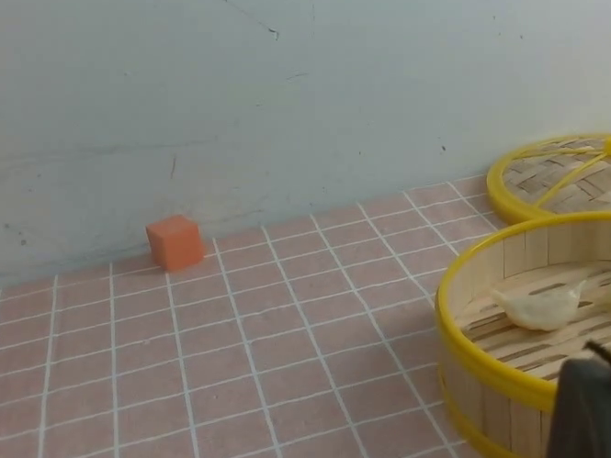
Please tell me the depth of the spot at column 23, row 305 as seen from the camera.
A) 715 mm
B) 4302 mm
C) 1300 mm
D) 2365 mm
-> A
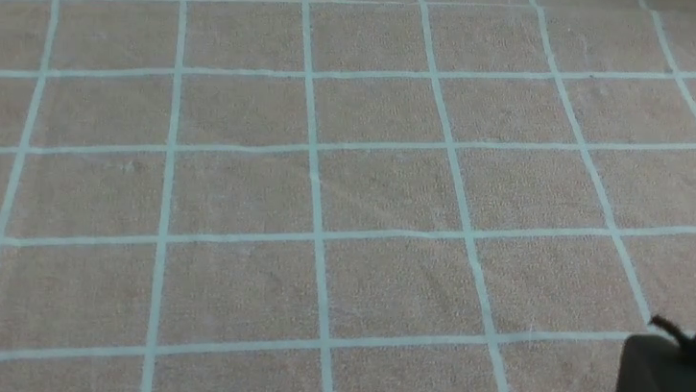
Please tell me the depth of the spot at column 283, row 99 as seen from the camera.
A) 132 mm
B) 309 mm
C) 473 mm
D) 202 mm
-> B
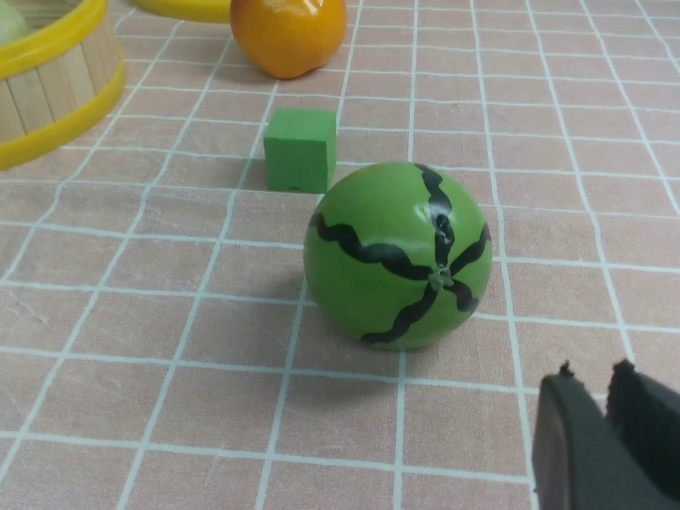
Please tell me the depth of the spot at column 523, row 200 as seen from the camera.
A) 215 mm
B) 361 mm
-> B
